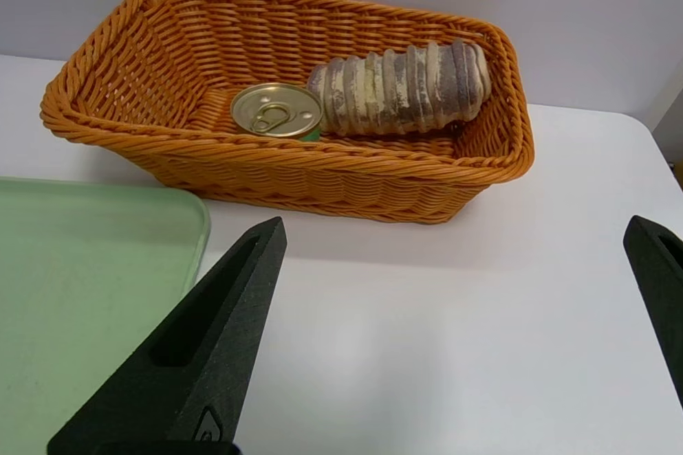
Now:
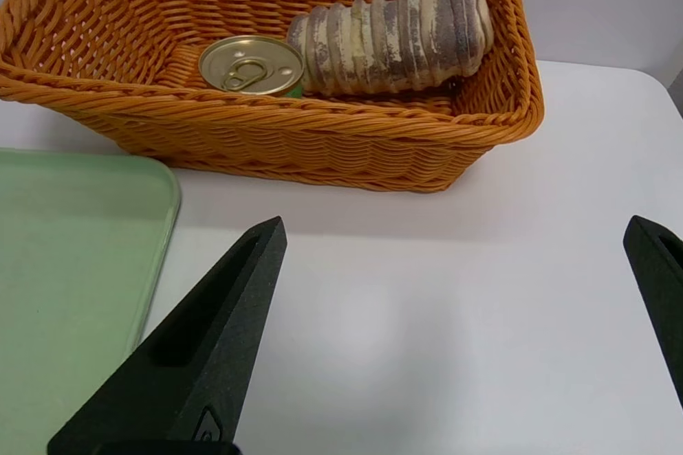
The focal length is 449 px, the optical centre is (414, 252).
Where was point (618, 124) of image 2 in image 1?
[606, 163]
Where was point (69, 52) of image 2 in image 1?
[120, 98]
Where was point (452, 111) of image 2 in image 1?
[454, 151]
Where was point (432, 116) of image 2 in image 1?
[436, 159]
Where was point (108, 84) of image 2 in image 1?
[159, 129]
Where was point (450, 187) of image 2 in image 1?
[451, 220]
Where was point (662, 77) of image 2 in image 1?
[647, 120]
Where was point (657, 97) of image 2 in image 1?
[642, 141]
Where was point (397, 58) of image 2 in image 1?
[405, 104]
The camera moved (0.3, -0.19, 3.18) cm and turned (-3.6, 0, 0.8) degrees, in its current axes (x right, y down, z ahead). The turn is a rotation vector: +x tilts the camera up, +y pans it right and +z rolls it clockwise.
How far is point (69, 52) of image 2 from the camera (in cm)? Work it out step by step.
Match in image 1: (120, 98)
Lens distortion: small
With the camera's turn undone = (120, 98) rotated by (3.6, 0, -0.8) degrees = (111, 70)
Shift in x = 111 - 69 = 42 px
Pixels from centre = 111 - 414 = -303 px
Depth = (focal length * move right - pixels from centre * move ahead) / shift = (449 * 0.3 - (-303) * 3.18) / 42 = (134.7 - (-963.54)) / 42 = 1098.24 / 42 = 26.1 cm
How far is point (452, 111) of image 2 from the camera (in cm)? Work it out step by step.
Match in image 1: (454, 151)
Lens distortion: small
With the camera's turn undone = (454, 151) rotated by (3.6, 0, -0.8) degrees = (453, 120)
Shift in y = 120 - 111 = 9 px, too small to triangulate
Estimated depth ≈ 35.2 cm
